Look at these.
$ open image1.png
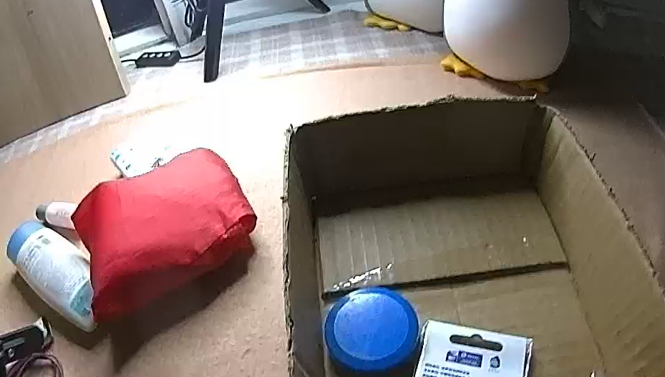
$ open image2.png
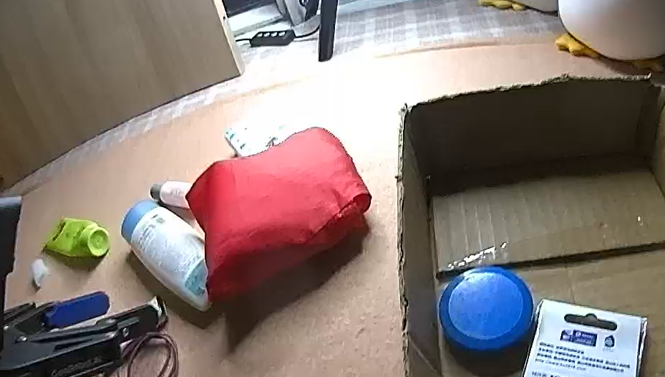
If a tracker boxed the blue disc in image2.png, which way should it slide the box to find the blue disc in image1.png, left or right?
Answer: left
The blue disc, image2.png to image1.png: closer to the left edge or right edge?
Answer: left edge
